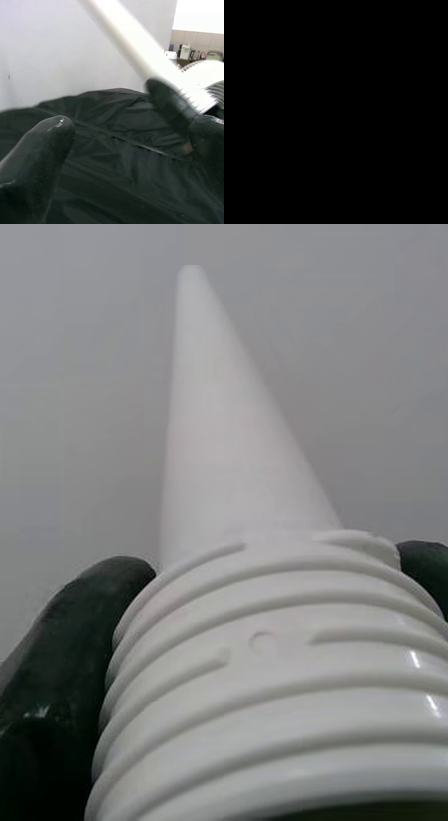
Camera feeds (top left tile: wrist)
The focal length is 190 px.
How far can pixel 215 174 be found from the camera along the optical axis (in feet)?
0.251

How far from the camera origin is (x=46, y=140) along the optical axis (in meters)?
0.072

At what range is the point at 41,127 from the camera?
81mm

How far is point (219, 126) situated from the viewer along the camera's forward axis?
0.080 m

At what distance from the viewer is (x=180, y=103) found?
17.4 cm

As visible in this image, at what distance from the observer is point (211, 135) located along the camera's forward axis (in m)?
0.081

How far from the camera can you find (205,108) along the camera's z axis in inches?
6.69

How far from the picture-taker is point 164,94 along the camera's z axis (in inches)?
7.29

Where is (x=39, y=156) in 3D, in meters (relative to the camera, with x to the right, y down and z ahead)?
(-0.025, 0.015, 0.065)

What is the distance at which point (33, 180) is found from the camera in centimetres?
6.1

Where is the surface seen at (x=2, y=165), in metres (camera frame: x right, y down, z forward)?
(-0.035, 0.017, 0.061)
